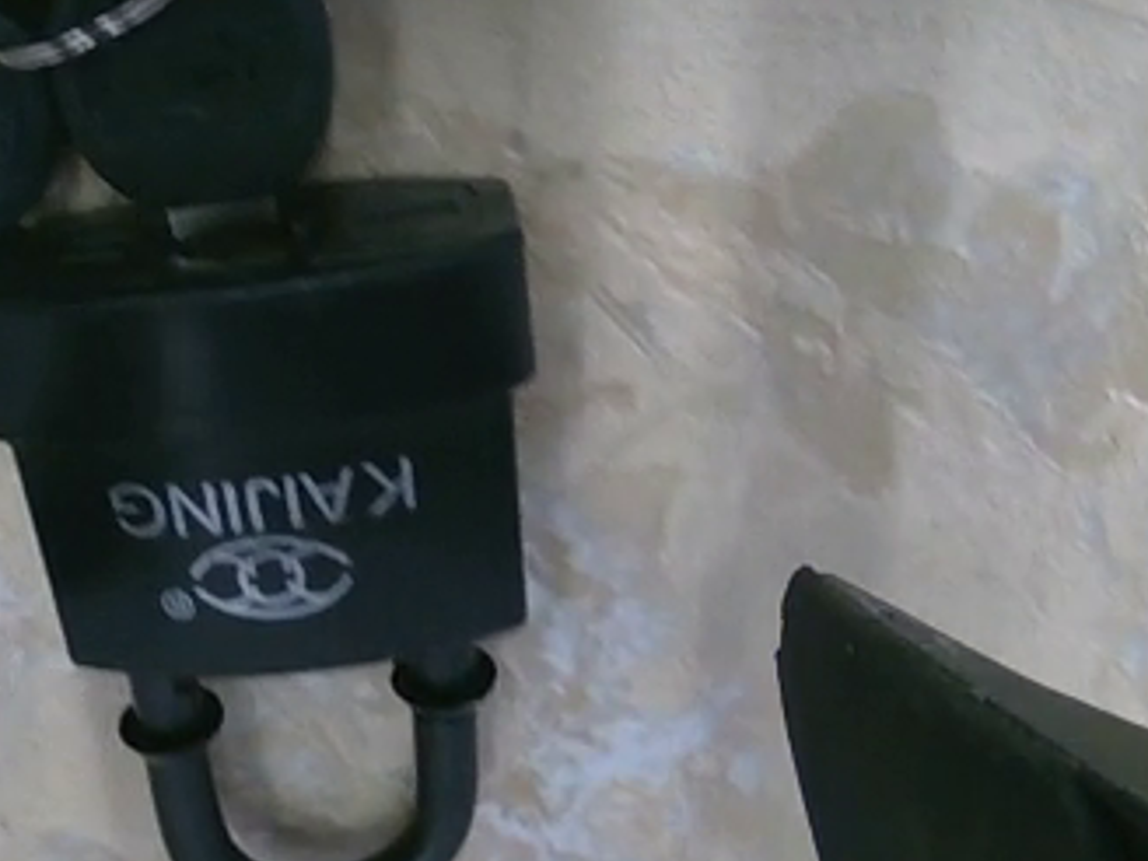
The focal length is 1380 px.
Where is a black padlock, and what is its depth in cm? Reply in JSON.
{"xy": [257, 414], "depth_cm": 13.5}
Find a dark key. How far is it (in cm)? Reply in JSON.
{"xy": [201, 110], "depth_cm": 13.1}
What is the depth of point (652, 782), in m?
0.19
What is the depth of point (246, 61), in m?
0.13
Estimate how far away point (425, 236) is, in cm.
13.4
